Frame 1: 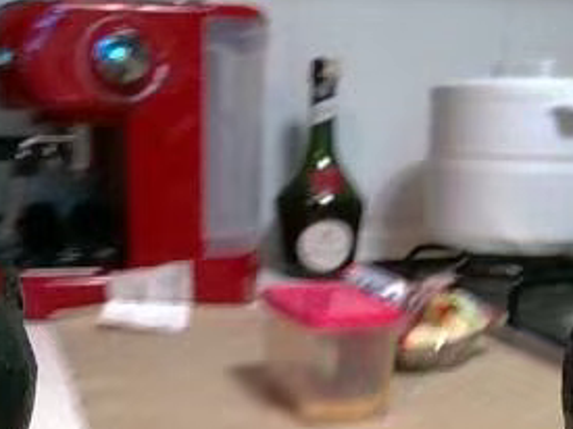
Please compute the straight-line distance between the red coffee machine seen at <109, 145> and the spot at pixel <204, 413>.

Roughly 14.0in in a straight line.

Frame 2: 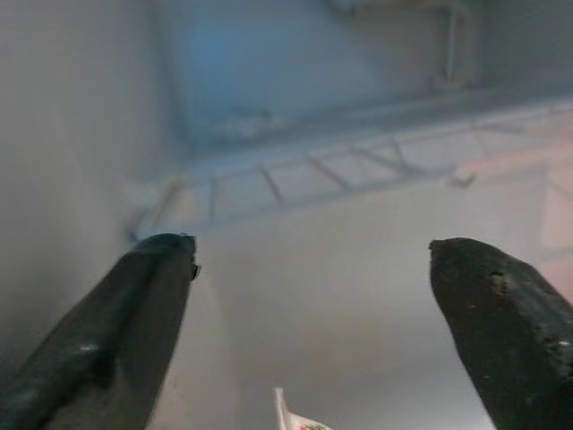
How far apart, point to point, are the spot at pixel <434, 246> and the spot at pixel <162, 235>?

3.0in

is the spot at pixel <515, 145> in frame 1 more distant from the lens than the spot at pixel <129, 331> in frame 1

yep

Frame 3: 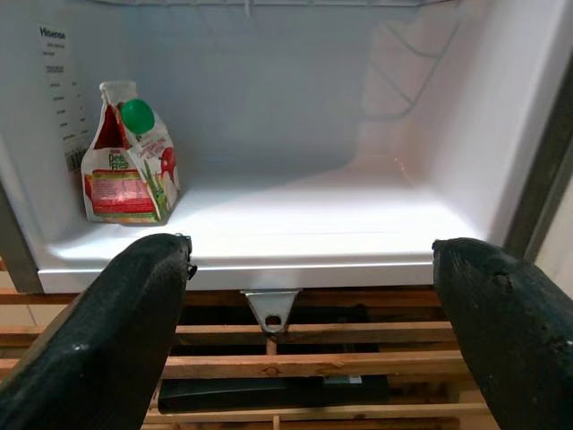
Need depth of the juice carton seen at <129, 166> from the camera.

It's about 12.2in away.

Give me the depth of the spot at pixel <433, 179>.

14.8in or so.

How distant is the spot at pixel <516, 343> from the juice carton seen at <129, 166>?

Straight line: 12.1in.

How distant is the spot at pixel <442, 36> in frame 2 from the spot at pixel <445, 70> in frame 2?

Estimated: 1.4in.

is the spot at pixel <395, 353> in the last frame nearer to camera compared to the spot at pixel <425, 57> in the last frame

yep

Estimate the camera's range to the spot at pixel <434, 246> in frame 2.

I'd say 4.1in.

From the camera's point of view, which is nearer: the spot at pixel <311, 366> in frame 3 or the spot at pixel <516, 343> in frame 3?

Pretty sure it's the spot at pixel <516, 343> in frame 3.

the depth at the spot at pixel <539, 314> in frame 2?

I'd estimate 2.5in.

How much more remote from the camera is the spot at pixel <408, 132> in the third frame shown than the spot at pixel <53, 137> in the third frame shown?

Approximately 5.8in.

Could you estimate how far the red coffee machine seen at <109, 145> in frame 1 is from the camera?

Roughly 30.8in.

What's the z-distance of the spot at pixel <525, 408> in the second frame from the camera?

It's roughly 2.5in from the lens.

